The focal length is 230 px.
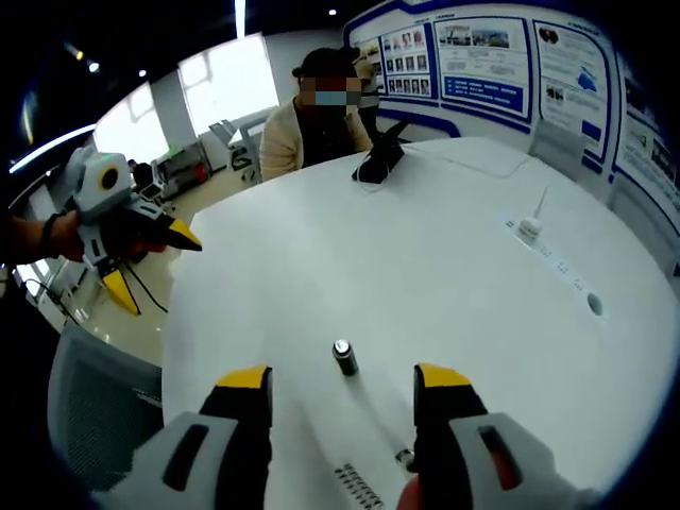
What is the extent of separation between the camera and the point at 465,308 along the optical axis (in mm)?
222

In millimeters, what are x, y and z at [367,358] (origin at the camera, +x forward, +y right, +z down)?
(203, 22, 93)

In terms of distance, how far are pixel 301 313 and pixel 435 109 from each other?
2911 millimetres

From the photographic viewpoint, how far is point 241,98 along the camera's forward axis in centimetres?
288.2

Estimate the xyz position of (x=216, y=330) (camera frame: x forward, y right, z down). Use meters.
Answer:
(0.247, -0.166, 0.088)

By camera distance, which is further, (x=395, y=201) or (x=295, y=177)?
(x=295, y=177)

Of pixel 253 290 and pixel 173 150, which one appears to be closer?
pixel 253 290

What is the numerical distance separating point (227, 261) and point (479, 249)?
15.73 inches

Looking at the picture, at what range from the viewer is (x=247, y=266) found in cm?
32.8

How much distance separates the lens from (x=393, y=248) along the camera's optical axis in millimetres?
308

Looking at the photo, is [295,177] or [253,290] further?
[295,177]

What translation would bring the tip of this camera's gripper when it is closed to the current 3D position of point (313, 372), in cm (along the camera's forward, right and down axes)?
(7.4, -3.4, 4.5)

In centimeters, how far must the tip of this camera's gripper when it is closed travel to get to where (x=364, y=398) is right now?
7.9

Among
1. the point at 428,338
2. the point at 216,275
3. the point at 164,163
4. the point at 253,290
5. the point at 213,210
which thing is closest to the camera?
the point at 428,338

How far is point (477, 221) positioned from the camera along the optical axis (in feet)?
1.07

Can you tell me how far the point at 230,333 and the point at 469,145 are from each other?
883 millimetres

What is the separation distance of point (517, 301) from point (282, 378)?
28.5cm

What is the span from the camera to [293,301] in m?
0.27

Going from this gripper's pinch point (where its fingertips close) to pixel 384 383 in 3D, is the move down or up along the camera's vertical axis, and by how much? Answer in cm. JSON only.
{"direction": "down", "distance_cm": 4.9}

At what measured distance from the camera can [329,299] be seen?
262 millimetres

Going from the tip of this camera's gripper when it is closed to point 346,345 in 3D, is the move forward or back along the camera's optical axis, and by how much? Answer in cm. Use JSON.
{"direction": "forward", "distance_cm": 3.2}

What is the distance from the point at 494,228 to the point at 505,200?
12.7cm

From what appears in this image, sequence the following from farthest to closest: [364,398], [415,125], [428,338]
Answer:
[415,125], [428,338], [364,398]

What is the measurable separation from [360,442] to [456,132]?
2794 millimetres

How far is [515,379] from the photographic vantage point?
15.0 centimetres

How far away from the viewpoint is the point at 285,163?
62.1cm

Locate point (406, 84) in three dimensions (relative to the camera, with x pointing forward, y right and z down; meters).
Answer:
(2.232, 0.846, -2.427)
